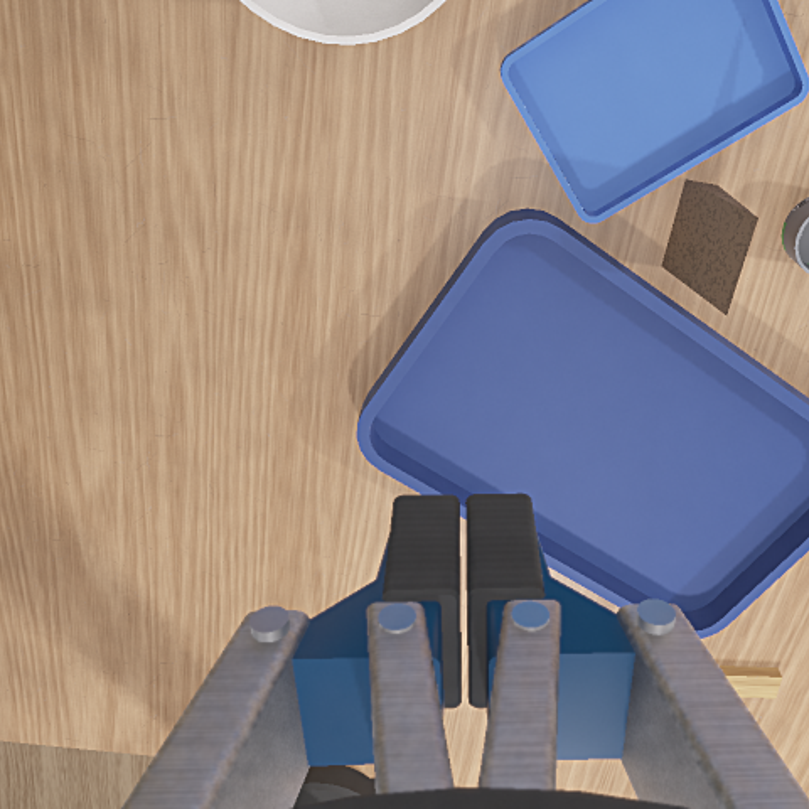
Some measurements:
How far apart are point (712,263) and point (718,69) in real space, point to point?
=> ~85 millimeters
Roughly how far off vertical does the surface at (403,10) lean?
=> ~27 deg
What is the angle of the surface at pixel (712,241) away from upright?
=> ~14 deg
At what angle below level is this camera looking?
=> ~63 deg
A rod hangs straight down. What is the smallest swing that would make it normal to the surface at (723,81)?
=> ~0 deg
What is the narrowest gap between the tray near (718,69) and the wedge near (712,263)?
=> ~7 millimeters
